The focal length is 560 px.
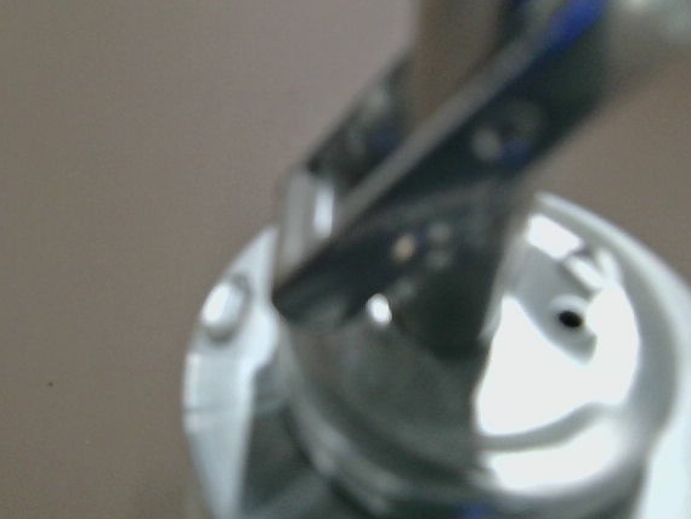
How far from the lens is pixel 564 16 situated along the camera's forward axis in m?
0.101

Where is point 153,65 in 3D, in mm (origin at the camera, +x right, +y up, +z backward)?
(-121, 122, -349)

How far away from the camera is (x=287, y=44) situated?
36.4 cm

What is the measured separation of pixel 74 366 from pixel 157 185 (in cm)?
10.3

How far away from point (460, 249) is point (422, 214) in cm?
2.5

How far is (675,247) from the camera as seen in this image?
11.24 inches

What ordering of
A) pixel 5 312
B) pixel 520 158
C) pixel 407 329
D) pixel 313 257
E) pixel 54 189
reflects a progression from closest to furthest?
pixel 520 158 < pixel 313 257 < pixel 407 329 < pixel 5 312 < pixel 54 189

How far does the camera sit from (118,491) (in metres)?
0.212

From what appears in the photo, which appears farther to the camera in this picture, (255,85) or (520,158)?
(255,85)

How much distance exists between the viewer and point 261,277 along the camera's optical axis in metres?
0.251

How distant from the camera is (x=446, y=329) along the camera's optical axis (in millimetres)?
179

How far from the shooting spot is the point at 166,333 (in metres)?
0.248

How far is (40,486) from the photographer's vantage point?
21.2 cm

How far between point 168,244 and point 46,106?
0.430ft

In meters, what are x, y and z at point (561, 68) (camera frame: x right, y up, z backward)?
(0.040, 0.035, -0.103)

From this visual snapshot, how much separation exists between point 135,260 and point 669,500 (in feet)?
0.779

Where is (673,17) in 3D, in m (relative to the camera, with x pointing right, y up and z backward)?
(0.063, 0.047, -0.109)

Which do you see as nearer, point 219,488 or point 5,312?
point 219,488

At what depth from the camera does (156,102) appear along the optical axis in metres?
0.329

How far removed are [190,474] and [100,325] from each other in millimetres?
80

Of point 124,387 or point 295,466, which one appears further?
point 124,387

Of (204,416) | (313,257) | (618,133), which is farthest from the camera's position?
(618,133)

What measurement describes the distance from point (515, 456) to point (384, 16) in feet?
1.015
